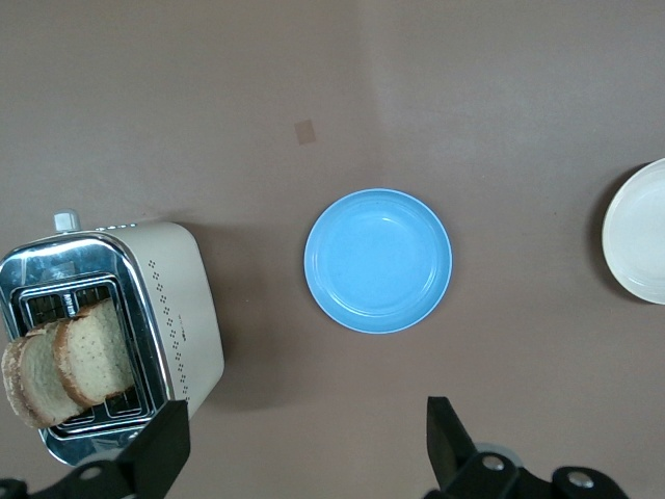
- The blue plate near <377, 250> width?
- 19.9 centimeters
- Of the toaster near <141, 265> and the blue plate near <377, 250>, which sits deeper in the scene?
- The blue plate
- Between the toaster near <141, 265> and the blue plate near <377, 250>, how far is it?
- 29.5 centimeters
